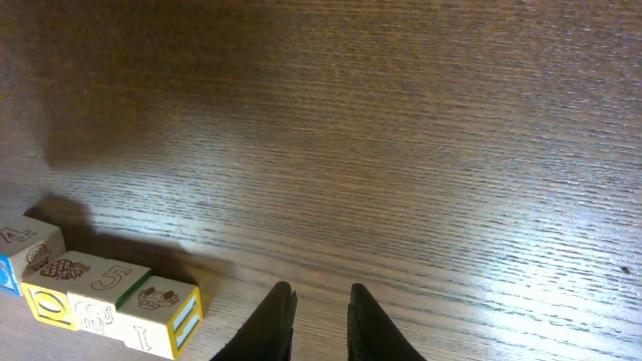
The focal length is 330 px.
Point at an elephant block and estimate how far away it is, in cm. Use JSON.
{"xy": [158, 316], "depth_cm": 16.8}
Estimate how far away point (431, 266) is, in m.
0.150
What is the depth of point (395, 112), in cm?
12.7
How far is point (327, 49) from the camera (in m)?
0.123
